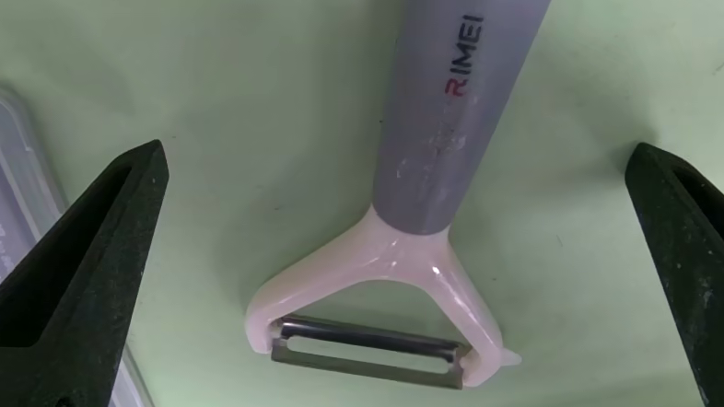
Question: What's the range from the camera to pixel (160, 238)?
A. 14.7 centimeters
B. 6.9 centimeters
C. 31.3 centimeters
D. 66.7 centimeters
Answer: A

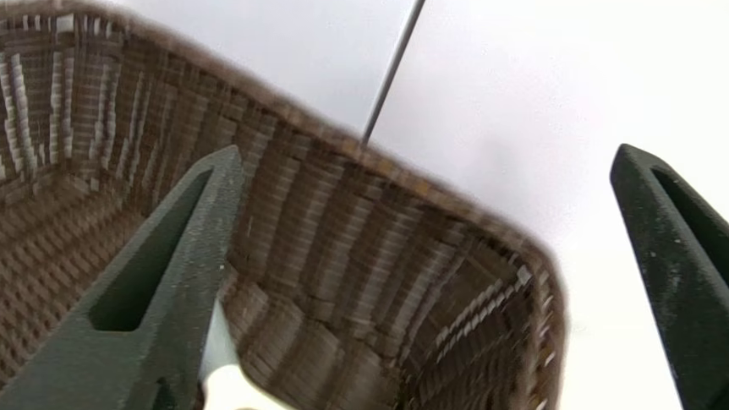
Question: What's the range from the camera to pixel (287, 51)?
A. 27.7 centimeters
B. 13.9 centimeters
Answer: A

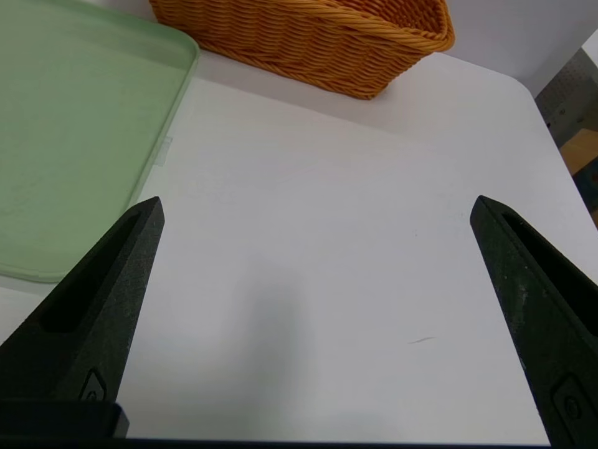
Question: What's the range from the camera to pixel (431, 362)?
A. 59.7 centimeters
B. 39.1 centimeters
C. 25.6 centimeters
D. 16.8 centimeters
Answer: C

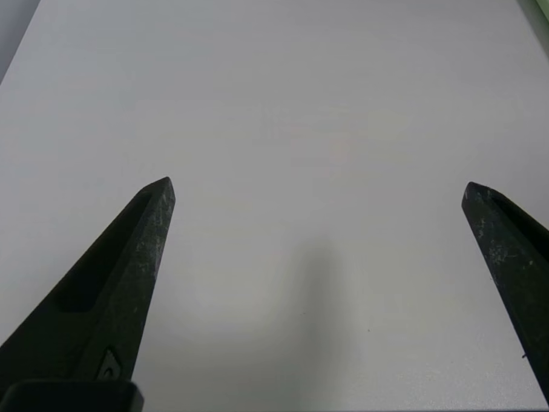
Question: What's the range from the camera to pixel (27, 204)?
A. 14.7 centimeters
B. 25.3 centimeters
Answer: B

